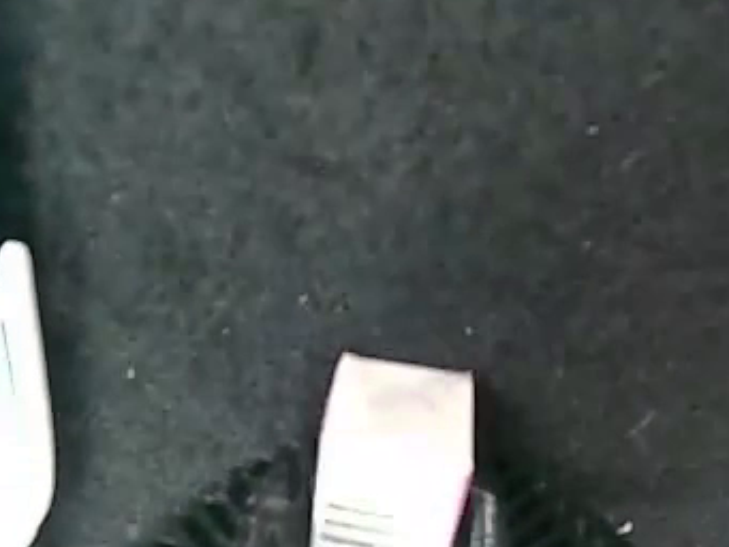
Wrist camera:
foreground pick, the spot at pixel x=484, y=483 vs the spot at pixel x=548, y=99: The spot at pixel x=548, y=99.
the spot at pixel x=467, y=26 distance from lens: 8.6 cm.
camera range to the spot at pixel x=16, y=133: 10.2 cm.
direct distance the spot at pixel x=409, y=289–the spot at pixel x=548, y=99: 2.5 cm.
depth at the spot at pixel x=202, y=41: 9.2 cm.
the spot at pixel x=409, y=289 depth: 10.2 cm.
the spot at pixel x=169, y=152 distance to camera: 9.8 cm.
